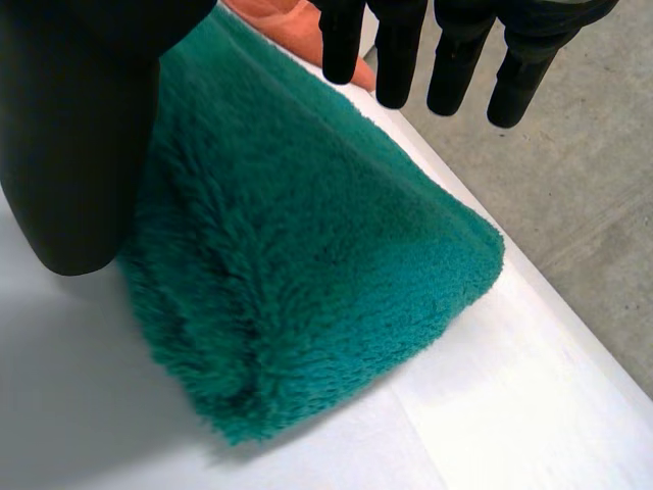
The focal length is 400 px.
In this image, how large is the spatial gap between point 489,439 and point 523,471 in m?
0.022

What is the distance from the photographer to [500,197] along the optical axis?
26.39 inches

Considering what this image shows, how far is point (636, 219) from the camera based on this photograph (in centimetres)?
54.8

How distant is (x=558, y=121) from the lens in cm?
62.4

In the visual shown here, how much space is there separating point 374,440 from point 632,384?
52.7cm

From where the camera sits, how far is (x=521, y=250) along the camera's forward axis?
64.1cm

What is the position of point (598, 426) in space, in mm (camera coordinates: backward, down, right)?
(-286, 133, 198)

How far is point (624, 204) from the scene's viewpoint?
558 mm

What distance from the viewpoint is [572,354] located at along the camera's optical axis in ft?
1.246

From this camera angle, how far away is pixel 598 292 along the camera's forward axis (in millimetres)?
569

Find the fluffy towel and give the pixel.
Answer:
(305, 276)

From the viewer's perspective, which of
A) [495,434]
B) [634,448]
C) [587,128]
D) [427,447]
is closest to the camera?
[427,447]

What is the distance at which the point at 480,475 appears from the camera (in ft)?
0.530

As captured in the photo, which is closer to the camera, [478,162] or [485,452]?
[485,452]

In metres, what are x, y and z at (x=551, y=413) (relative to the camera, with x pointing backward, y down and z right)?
(-0.244, 0.105, 0.140)

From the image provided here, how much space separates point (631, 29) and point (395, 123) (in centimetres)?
35.3

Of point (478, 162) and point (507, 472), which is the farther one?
point (478, 162)

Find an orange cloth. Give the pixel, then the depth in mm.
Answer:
[291,26], 461 mm

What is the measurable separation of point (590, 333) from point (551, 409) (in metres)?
0.377
